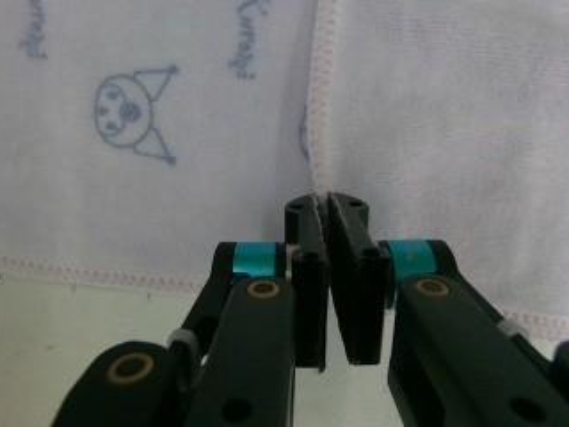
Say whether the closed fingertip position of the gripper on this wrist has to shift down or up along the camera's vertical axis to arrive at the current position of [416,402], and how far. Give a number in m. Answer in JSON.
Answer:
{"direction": "down", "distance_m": 0.027}

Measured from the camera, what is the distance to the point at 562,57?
0.116 metres

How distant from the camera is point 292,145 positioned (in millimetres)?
121

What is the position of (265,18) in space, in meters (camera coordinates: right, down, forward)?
(-0.006, -0.059, 0.117)

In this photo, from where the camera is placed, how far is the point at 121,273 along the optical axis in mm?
125

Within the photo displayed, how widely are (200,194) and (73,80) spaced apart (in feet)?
0.174

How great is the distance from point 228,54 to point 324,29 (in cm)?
3.0

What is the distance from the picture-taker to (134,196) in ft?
0.403

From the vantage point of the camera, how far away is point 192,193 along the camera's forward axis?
0.123m

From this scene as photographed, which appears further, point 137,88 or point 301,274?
point 137,88

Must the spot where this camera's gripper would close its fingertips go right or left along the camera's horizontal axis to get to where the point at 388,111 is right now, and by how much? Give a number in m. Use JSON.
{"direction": "right", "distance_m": 0.023}

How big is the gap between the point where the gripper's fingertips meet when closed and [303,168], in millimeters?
21

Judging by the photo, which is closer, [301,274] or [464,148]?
[301,274]

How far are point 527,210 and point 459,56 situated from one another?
0.169 feet

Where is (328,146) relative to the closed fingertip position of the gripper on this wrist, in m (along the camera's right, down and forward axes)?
(0.005, -0.027, 0.007)

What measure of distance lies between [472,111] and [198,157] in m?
0.085

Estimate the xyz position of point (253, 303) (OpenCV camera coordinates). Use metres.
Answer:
(-0.005, 0.016, 0.068)

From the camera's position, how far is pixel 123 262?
125mm

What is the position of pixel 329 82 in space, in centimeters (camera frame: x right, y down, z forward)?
(1.4, -4.0, 11.8)

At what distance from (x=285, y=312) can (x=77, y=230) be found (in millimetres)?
90

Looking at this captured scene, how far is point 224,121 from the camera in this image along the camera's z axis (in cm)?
12.0

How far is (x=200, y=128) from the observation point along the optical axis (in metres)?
0.120

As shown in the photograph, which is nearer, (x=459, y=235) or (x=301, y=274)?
(x=301, y=274)

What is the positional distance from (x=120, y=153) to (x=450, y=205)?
105 millimetres

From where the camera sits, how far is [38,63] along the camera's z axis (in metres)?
0.120
